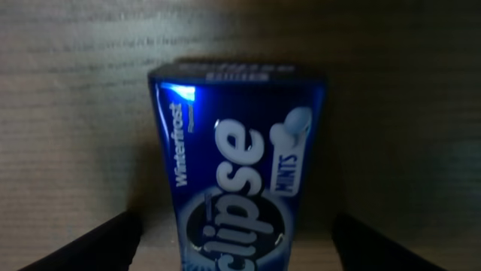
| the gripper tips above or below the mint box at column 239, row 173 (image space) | below |
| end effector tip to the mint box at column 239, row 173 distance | 46 mm |
